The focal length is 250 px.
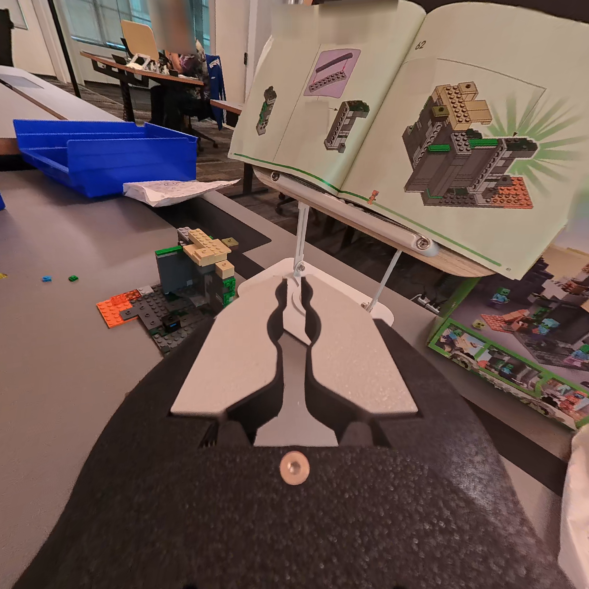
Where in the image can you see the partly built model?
(197,277)

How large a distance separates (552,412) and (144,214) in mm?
736

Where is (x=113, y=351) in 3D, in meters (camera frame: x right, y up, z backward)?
(-0.202, -0.064, -0.276)

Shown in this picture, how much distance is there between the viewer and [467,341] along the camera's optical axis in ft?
1.11

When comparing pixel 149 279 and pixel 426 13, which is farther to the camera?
pixel 149 279

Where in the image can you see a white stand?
(379,310)

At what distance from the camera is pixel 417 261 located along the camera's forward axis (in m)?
2.09

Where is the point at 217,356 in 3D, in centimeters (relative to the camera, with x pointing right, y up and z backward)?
(-2.5, -2.0, -7.9)

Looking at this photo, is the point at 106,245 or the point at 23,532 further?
the point at 106,245

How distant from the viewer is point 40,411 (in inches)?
8.69

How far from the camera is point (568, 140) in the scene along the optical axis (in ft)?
0.63

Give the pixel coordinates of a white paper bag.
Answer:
(178,191)

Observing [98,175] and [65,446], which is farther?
[98,175]

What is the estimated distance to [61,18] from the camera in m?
4.29

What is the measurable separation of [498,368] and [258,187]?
287.5 centimetres

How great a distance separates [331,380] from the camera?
0.07 meters

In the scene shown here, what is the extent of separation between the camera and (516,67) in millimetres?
196

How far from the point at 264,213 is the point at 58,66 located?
20.522 ft

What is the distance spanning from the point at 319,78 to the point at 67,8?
24.449 feet

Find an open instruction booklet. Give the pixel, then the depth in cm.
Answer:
[414, 127], 22.8 cm

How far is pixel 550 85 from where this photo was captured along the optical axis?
190 mm
